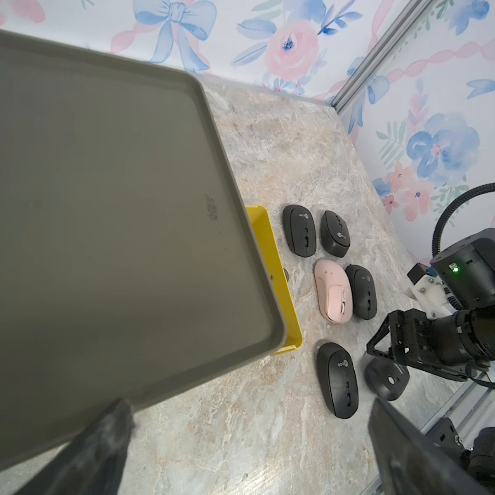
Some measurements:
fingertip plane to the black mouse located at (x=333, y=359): 23.5 centimeters
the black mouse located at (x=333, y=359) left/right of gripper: right
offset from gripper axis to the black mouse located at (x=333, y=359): right: 12.0 centimeters; down: 23.0 centimeters
